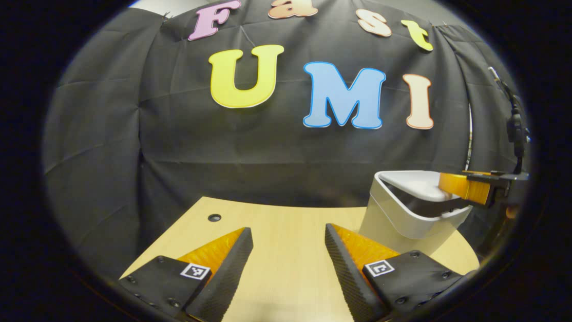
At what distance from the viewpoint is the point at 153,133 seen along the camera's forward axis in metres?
0.729

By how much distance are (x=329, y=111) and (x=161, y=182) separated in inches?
42.08

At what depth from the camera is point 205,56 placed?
2.047ft

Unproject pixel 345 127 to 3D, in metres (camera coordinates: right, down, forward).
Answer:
(0.280, -0.176, 0.718)

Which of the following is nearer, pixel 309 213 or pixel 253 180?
pixel 309 213

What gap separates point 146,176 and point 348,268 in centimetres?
121.7

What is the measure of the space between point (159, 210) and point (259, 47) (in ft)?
4.310

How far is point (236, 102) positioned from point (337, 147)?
0.525 metres

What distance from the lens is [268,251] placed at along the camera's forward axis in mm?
465

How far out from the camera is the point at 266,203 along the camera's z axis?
82.4 cm

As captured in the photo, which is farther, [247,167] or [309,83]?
[247,167]

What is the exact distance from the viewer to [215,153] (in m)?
0.758

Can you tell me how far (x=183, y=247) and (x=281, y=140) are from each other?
0.655 metres

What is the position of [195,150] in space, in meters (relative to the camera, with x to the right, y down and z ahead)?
(-0.464, -0.060, 0.754)

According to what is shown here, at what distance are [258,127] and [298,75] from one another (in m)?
0.334

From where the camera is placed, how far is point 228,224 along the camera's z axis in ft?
1.939

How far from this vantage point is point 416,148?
725 millimetres

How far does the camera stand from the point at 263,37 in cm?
60.2

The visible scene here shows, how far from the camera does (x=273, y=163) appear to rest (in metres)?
0.768

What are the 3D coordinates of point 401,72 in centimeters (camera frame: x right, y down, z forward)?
(65.6, -56.1, 62.0)

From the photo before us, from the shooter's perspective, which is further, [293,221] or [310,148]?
[310,148]
